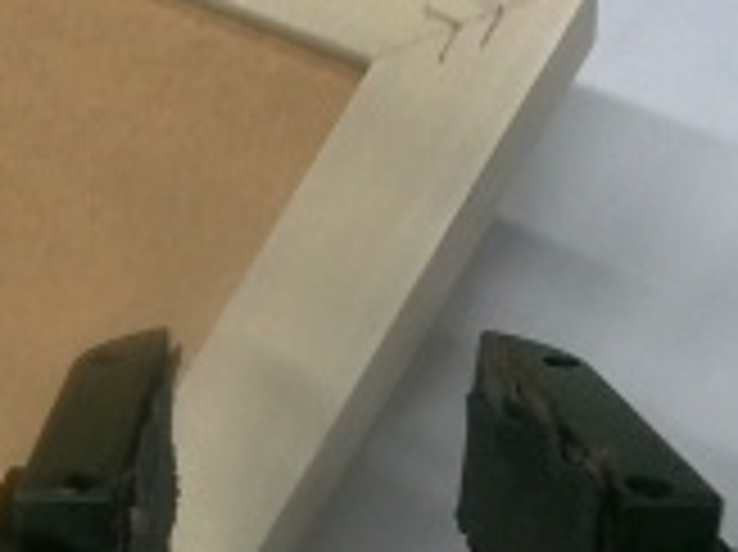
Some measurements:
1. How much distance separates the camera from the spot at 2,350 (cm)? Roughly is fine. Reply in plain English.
The distance between the lens and the spot at 2,350 is 15cm.
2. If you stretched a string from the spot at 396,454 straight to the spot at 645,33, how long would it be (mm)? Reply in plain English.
The actual distance between the spot at 396,454 and the spot at 645,33 is close to 99mm.
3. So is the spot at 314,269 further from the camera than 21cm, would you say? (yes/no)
No
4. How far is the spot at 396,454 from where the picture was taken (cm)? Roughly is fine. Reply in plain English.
The camera sees the spot at 396,454 at a depth of 17cm.
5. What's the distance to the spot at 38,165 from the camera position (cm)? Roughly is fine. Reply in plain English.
The camera is separated from the spot at 38,165 by 16cm.
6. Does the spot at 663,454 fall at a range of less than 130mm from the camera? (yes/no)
Yes
